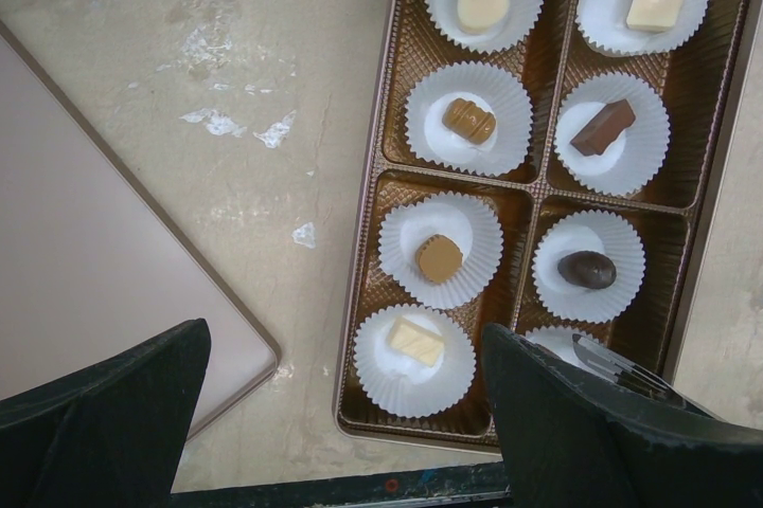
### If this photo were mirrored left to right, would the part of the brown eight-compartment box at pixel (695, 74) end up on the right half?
no

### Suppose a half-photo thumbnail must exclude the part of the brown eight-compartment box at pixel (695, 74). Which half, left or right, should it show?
left

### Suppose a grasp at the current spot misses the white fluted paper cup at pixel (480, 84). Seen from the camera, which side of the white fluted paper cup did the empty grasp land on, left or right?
left

